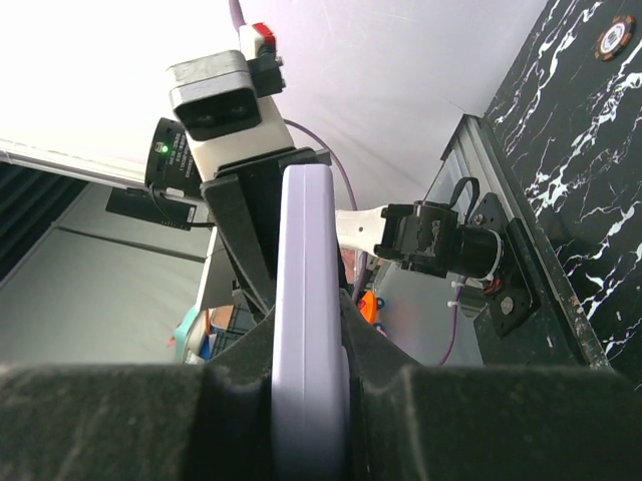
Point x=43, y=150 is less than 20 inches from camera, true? no
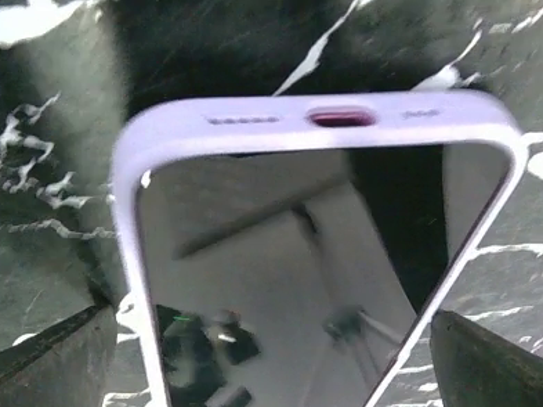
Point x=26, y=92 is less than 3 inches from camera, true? no
